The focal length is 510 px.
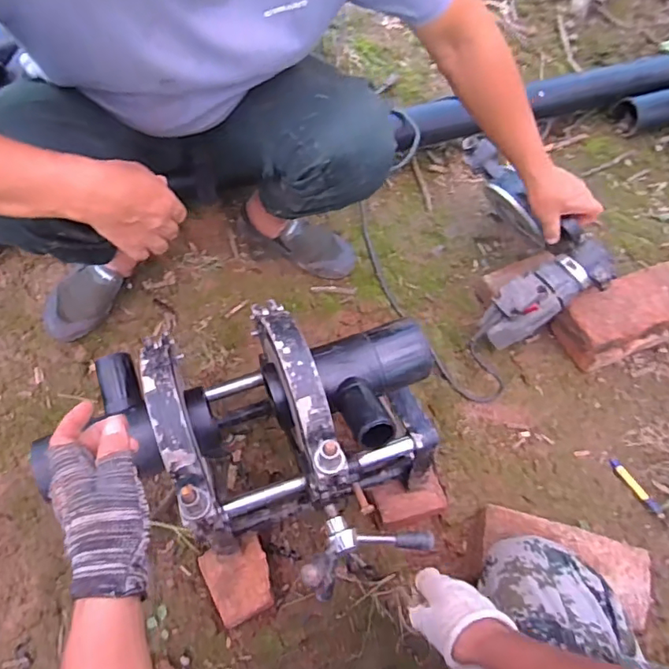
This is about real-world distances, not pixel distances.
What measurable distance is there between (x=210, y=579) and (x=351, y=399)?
390mm

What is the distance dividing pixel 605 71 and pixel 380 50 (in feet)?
1.923

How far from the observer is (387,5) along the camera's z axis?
646 millimetres

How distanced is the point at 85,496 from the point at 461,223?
3.291 ft

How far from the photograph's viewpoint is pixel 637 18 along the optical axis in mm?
1763

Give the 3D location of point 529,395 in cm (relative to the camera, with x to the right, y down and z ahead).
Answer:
(35.8, 11.6, 101.6)

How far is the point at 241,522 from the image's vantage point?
766 mm

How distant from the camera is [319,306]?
102.2 cm

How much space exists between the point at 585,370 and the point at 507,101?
545mm

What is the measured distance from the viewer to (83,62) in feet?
1.804

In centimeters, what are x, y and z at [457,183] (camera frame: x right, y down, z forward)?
(27.9, -35.4, 125.4)

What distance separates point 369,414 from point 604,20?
5.367ft

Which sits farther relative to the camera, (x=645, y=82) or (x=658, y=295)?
(x=645, y=82)

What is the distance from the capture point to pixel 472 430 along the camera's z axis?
0.974m

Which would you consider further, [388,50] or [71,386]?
[388,50]

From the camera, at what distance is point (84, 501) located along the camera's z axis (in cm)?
36.2

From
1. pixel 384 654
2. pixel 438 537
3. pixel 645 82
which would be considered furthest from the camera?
pixel 645 82

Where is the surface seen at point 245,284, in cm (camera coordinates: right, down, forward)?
(-18.7, -10.0, 103.0)

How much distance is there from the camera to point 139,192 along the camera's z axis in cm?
53.3

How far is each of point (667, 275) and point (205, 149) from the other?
2.857 ft

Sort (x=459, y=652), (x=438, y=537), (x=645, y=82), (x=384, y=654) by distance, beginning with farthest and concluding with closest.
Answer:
1. (x=645, y=82)
2. (x=438, y=537)
3. (x=384, y=654)
4. (x=459, y=652)

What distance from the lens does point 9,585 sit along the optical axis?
0.730 metres

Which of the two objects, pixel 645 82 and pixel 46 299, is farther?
pixel 645 82
